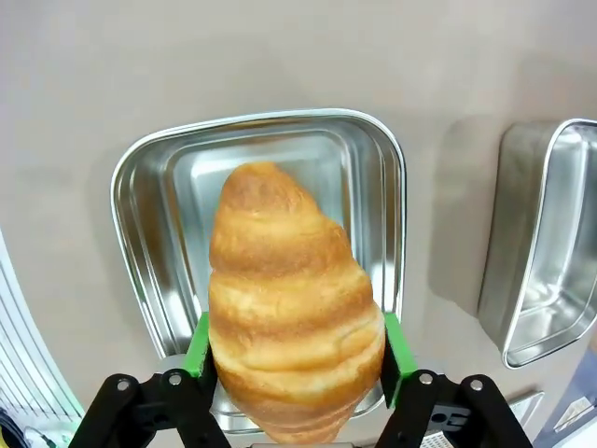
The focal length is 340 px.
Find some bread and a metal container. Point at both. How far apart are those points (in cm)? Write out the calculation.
Bread: pixel (297, 335), depth ≈ 9.6 cm
Metal container: pixel (537, 305), depth ≈ 25.1 cm
Difference in the image plane ≈ 22.4 cm
Depth difference = 25.1 - 9.6 = 15.5 cm
Distance = √(difference in the image plane² + depth difference²) = √(22.4² + 15.5²) = 27.2 cm
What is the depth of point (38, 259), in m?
0.19
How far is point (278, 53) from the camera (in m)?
0.17
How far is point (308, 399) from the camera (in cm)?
9.7
